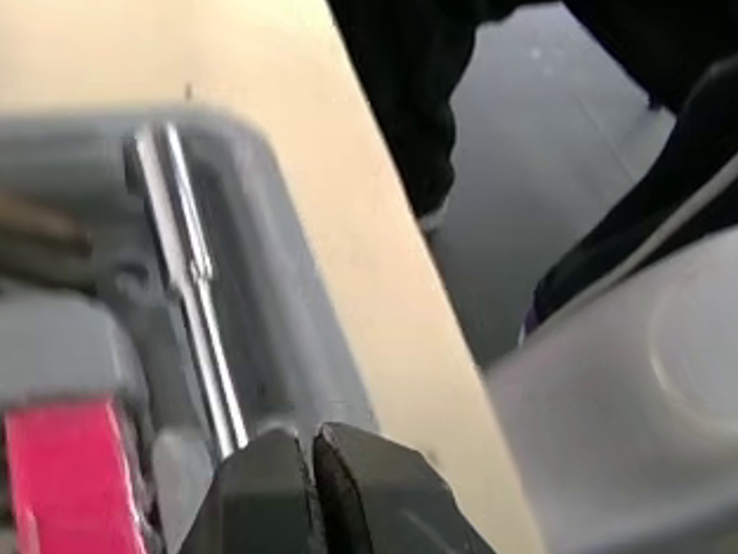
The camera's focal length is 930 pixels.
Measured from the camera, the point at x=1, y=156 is 6.2 inches away.
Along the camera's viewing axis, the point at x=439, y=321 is 6.8 inches out.
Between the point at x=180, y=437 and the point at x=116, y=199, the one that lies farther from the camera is the point at x=116, y=199.
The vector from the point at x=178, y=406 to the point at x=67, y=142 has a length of 2.2 inches.
